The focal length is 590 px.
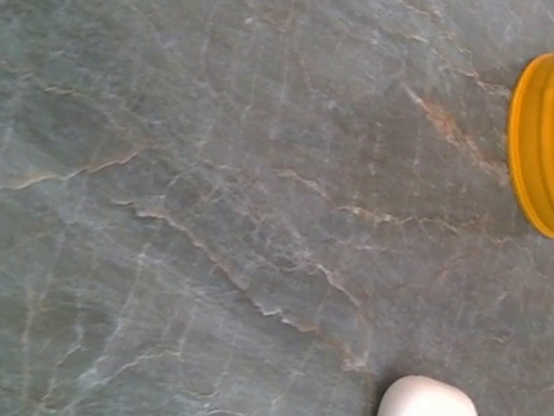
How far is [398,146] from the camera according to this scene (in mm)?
217

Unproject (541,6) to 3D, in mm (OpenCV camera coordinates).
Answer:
(130, -99, 283)

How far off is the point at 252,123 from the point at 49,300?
0.076 meters

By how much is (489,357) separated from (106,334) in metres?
0.173

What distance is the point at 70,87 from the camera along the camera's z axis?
0.147m

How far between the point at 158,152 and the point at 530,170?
0.173 meters

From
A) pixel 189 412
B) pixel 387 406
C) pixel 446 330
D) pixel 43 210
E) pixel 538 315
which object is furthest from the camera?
pixel 538 315

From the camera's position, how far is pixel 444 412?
0.197 m

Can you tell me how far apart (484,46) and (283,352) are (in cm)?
16.2

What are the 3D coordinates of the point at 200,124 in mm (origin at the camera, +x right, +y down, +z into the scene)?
(-21, -23, 168)

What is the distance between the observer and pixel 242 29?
178mm

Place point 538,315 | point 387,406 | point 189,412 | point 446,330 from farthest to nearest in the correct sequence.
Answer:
point 538,315 > point 446,330 > point 387,406 > point 189,412

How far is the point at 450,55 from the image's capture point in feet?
0.782

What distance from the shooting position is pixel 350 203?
0.202 metres

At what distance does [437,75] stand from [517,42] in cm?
6.5

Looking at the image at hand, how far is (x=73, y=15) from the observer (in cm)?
14.8

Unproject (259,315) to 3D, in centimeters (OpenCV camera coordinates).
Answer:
(-0.5, 3.3, 17.7)

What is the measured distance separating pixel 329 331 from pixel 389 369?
0.034m

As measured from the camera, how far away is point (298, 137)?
7.43 inches

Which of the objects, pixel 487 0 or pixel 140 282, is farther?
pixel 487 0

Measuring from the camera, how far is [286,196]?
185 mm

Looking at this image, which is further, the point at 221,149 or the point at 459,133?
the point at 459,133
